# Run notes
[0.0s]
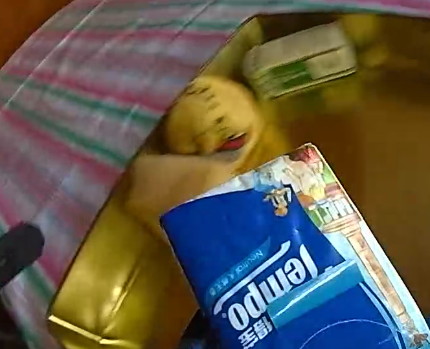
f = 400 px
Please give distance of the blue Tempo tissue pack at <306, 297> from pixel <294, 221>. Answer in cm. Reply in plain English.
The vector from the blue Tempo tissue pack at <306, 297> to pixel <294, 221> has a length of 1.9 centimeters.

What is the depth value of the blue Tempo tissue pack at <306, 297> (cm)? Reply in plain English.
Looking through the camera, the blue Tempo tissue pack at <306, 297> is about 8.9 centimeters away.

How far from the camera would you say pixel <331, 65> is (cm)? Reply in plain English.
Pixel <331, 65> has a depth from the camera of 26.3 centimeters.

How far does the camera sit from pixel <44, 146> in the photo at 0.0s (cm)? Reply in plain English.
Along the camera's viewing axis, pixel <44, 146> in the photo at 0.0s is 45.9 centimeters out.

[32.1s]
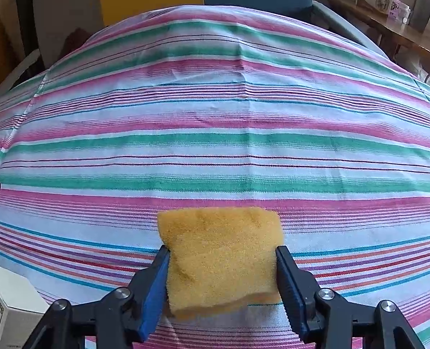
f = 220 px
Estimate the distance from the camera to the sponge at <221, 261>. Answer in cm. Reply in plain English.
The estimated depth of the sponge at <221, 261> from the camera is 10.3 centimeters.

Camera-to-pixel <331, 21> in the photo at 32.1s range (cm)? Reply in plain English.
The camera is separated from pixel <331, 21> in the photo at 32.1s by 46.3 centimeters.

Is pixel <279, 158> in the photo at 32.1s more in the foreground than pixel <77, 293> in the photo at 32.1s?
Nope

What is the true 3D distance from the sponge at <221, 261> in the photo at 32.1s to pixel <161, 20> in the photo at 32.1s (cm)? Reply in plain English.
The segment joining the sponge at <221, 261> in the photo at 32.1s and pixel <161, 20> in the photo at 32.1s has a length of 30.6 centimeters.

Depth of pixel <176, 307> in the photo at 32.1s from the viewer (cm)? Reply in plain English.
Pixel <176, 307> in the photo at 32.1s is at a depth of 9.7 centimeters.

